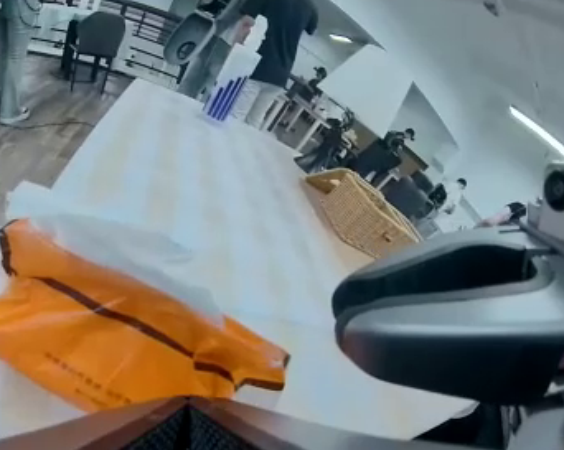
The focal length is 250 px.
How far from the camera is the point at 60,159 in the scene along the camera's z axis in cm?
101.7

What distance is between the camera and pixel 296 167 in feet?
2.08

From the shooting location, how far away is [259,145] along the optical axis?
59.1 centimetres

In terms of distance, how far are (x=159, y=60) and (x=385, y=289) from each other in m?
3.37

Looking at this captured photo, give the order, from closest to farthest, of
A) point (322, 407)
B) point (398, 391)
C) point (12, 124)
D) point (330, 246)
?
point (322, 407)
point (398, 391)
point (330, 246)
point (12, 124)

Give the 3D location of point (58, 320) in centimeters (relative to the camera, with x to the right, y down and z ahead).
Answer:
(-8.6, 3.5, 6.6)

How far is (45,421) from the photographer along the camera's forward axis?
5.6cm

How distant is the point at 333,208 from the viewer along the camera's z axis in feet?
1.69

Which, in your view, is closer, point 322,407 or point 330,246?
point 322,407

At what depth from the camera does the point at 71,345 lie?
67 millimetres

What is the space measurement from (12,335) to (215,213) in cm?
23.4

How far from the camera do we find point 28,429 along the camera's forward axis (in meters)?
0.05

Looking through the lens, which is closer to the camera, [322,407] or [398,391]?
[322,407]

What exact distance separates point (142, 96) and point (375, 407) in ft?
2.01

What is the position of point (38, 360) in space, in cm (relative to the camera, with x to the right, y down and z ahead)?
(-9.8, 5.4, 5.9)

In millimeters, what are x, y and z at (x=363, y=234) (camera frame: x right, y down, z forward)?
(159, 16, 511)

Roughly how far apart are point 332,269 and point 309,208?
0.482ft

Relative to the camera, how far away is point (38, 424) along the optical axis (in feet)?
0.17

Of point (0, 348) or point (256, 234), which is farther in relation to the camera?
point (256, 234)

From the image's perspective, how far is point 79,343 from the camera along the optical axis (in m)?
0.07

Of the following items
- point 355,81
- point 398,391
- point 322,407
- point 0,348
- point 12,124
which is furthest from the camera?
point 12,124

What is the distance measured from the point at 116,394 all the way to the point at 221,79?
1.845ft

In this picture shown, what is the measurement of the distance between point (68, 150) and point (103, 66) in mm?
1725
